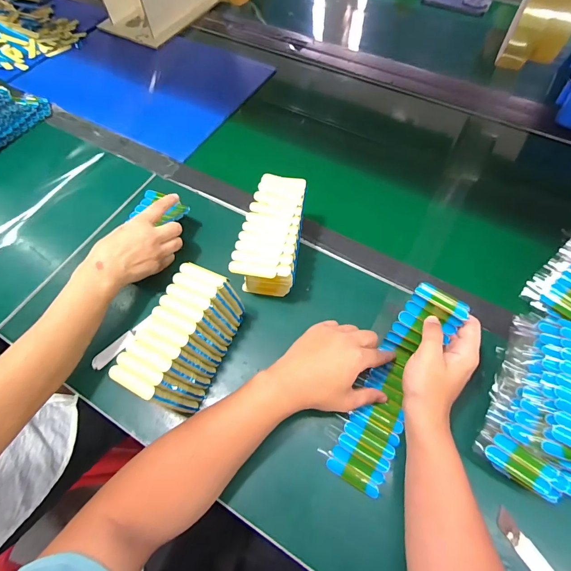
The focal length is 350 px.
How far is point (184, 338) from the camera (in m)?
0.39
